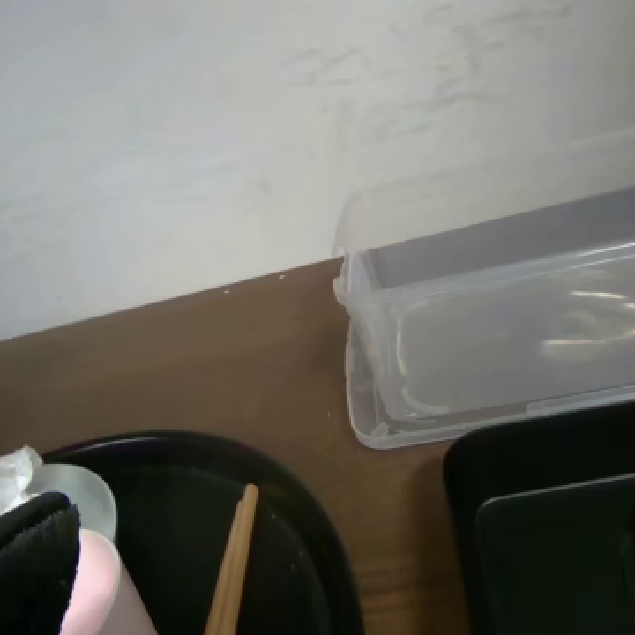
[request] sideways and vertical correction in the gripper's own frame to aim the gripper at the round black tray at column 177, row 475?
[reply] left by 112 mm / down by 180 mm
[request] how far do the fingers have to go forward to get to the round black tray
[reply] approx. 224 mm
